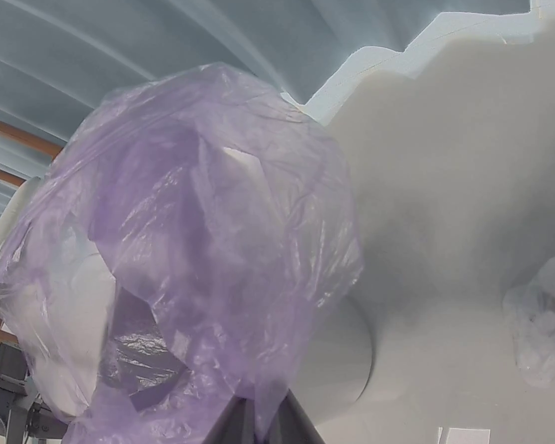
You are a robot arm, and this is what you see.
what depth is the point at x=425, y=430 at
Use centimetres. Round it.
18 centimetres
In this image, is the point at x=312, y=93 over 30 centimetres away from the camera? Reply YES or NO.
YES
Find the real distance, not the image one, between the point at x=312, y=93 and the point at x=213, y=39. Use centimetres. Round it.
24 centimetres
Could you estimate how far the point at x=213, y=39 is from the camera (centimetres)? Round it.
48 centimetres
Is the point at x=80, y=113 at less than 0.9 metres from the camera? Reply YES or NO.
YES
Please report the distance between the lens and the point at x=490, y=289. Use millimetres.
212 millimetres
